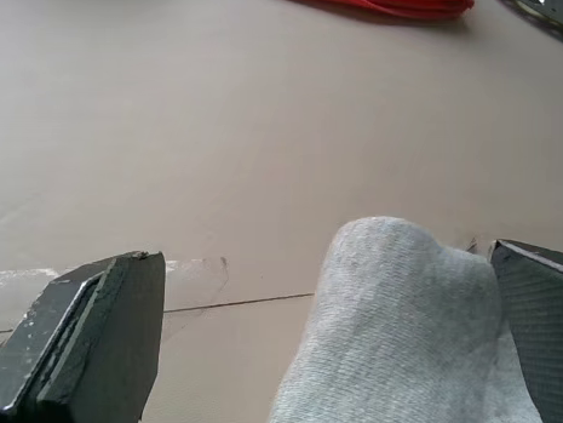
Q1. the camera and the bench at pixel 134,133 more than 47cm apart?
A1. No.

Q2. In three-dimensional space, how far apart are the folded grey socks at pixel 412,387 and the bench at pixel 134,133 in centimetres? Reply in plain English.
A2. Close to 15.7cm.

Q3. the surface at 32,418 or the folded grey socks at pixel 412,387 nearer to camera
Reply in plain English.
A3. the surface at 32,418

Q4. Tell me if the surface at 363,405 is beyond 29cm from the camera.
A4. No.

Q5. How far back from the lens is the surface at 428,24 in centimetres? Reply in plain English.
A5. It's 36.5cm away.

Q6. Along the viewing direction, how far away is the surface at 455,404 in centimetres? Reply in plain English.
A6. The depth is 12.6cm.

